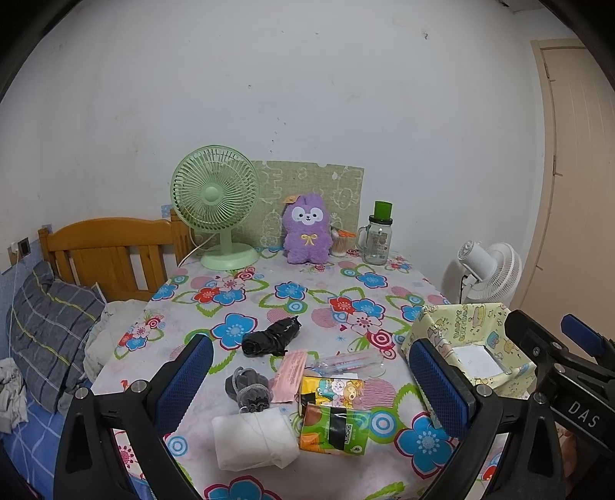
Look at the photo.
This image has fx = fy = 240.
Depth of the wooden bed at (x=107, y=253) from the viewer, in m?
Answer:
The estimated depth of the wooden bed at (x=107, y=253) from the camera is 0.682 metres.
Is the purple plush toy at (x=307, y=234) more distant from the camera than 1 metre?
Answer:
no
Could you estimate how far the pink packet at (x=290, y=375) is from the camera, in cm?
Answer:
In this image, the depth of the pink packet at (x=290, y=375) is roughly 29.2 centimetres.
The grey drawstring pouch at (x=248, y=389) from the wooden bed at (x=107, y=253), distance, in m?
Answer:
The segment joining the grey drawstring pouch at (x=248, y=389) and the wooden bed at (x=107, y=253) has a length of 0.872 metres.
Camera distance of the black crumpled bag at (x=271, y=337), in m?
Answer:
The estimated depth of the black crumpled bag at (x=271, y=337) from the camera is 0.340 metres.
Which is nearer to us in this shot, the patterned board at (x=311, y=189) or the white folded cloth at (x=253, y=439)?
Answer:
Looking at the patterned board at (x=311, y=189) and the white folded cloth at (x=253, y=439), what sits nearer the lens is the white folded cloth.
